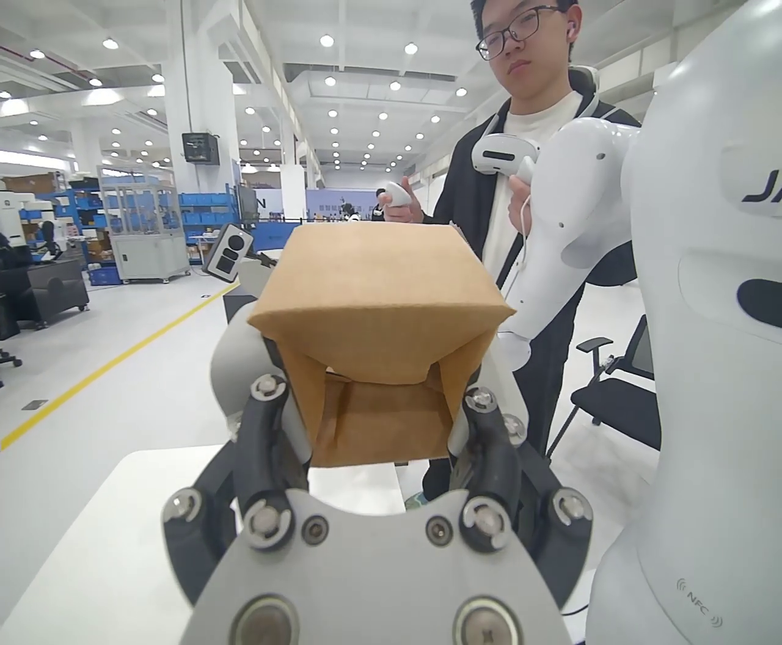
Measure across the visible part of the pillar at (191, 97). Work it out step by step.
Physical span ≈ 104.5 cm
Opposite edges: (165, 100), (232, 93)
Span in pixels = √((232 - 165)² + (100 - 93)²) = 67 px
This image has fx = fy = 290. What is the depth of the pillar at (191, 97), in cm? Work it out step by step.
Distance from the camera = focal length · physical span / span in pixels = 290 · 104.5 / 67 = 452.3 cm
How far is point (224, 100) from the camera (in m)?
4.559
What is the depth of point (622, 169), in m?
0.242
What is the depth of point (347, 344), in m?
0.104
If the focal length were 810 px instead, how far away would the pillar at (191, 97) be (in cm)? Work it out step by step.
Distance from the camera = focal length · physical span / span in pixels = 810 · 104.5 / 67 = 1263.4 cm
